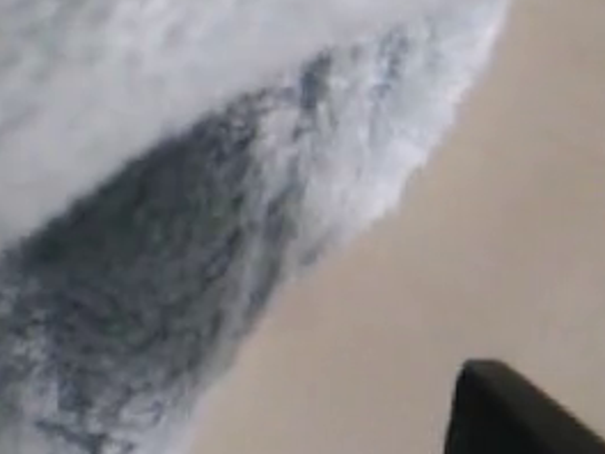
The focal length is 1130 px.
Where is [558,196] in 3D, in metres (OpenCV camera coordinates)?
(0.029, -0.004, 0.133)

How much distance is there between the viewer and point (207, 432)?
0.493 ft

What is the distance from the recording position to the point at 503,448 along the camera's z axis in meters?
0.102

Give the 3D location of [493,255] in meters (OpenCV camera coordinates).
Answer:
(0.022, 0.003, 0.136)

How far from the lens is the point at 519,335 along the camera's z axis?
139 mm

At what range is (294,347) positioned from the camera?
0.144 metres

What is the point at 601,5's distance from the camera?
0.412 feet

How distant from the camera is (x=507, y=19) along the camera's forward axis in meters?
0.128

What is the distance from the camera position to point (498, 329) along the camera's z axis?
0.139 m

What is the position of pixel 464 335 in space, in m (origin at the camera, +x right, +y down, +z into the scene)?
(0.019, 0.013, 0.140)

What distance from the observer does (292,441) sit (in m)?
0.148

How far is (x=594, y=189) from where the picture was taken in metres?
0.132
